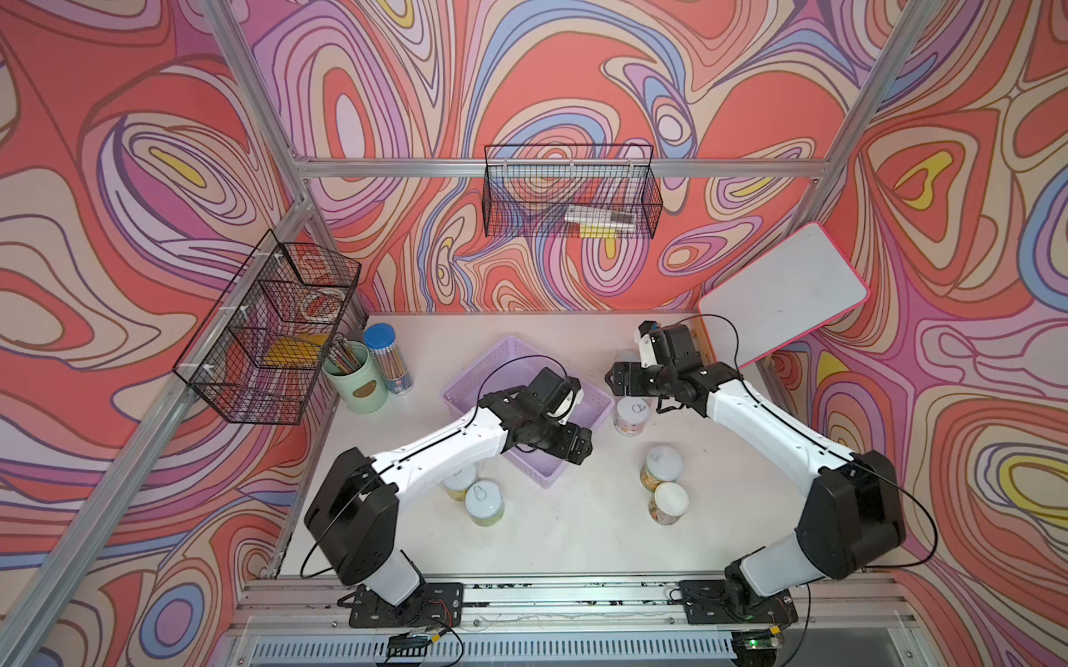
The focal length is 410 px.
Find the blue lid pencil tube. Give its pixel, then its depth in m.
(381, 339), 0.906 m
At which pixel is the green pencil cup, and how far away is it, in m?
(350, 369), 0.939 m
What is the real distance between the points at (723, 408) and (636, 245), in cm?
63.8
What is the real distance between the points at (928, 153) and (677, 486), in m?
0.729
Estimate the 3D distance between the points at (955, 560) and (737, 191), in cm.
81.4
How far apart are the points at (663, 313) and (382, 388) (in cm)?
83.9
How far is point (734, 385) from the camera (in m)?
0.592
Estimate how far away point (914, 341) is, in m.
0.723
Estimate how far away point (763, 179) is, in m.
0.953
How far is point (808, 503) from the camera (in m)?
0.457
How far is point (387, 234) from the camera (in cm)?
106.1
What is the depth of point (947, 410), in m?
0.669
